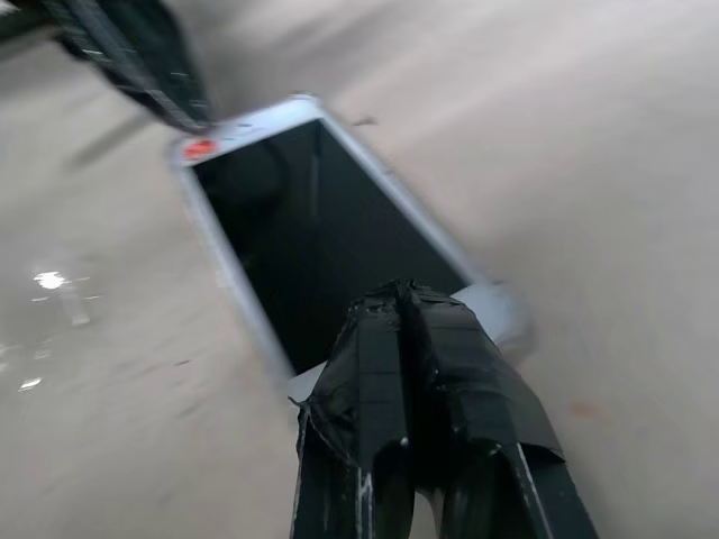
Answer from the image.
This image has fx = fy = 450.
the spot at (400, 318) depth (from camera) ... 8.2 cm
depth at the spot at (192, 172) ... 15.0 cm
how much farther the spot at (176, 38) is than the spot at (412, 317) ... 5.8 cm
which farther the spot at (530, 400) or the spot at (126, 350) ... the spot at (126, 350)
